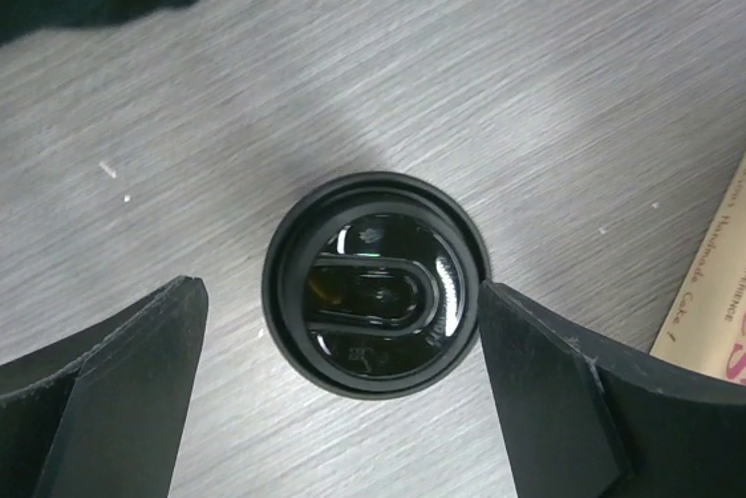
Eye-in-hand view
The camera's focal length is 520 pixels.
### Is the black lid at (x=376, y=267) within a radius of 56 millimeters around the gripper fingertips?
Yes

